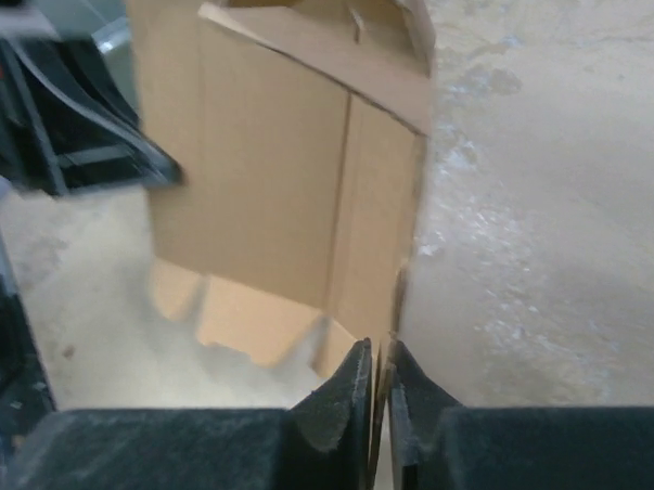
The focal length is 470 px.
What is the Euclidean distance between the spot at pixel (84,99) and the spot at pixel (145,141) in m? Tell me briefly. About 0.048 m apart.
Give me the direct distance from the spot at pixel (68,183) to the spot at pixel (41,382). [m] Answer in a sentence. I'd say 0.309 m.
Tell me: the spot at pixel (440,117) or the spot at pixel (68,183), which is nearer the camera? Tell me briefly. The spot at pixel (68,183).
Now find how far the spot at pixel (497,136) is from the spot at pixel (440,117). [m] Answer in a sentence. The distance is about 0.062 m.
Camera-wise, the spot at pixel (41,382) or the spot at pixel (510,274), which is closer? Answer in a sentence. Pretty sure it's the spot at pixel (510,274).
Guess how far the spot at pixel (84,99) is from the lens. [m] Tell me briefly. Depth: 0.314 m.
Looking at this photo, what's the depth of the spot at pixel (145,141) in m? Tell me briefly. About 0.307 m from the camera.
